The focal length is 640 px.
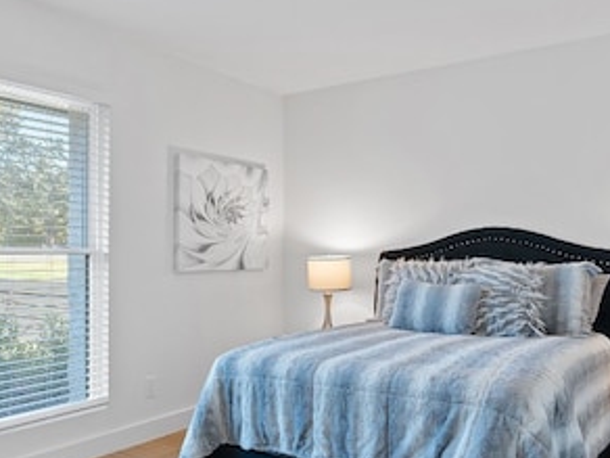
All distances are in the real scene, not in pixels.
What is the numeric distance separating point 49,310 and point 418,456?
2166mm

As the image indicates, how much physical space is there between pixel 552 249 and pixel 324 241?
1.71 metres

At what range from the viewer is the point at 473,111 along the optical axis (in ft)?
15.0

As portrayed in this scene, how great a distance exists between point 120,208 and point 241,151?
1.33 meters

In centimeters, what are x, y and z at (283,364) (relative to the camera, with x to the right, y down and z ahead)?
(-10, 59, 279)

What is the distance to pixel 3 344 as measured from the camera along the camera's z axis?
3200mm

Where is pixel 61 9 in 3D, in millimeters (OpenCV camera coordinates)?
(-1345, -1204, 3464)

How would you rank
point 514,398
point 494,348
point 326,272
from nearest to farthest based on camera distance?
point 514,398 < point 494,348 < point 326,272

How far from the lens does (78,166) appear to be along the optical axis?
364cm

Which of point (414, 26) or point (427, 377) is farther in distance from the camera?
point (414, 26)

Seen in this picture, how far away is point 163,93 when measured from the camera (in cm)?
421

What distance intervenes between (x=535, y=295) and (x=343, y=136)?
204cm

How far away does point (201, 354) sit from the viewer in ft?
14.7

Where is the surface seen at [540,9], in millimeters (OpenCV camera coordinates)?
(1258, -1185, 3665)

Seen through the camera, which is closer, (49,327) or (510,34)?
(49,327)

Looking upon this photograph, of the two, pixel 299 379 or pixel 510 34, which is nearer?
pixel 299 379

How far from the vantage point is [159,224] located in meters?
4.13

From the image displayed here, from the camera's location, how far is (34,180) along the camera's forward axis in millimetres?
3369

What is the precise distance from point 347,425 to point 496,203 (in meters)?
2.41

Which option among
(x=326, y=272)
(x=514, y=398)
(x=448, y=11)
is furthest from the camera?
(x=326, y=272)

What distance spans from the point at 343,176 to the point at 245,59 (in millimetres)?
1238

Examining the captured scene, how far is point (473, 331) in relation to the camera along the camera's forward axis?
12.0ft

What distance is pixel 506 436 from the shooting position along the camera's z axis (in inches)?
88.0
